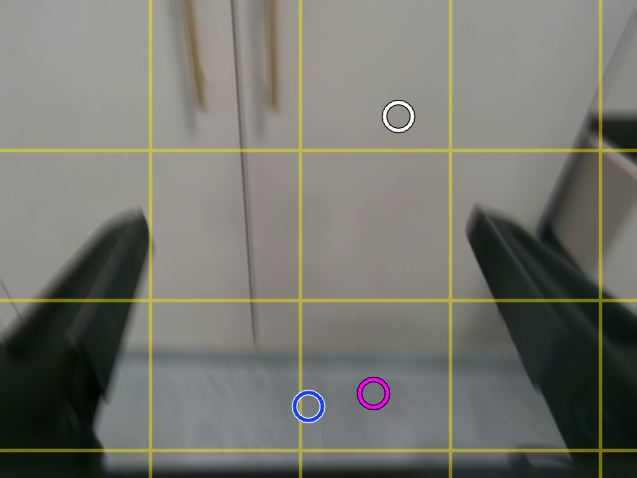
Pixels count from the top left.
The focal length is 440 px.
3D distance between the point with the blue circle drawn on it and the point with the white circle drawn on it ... 54.1cm
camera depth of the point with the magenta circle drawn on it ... 81.0cm
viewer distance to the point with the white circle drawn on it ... 48.8cm
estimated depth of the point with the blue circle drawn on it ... 78.0cm
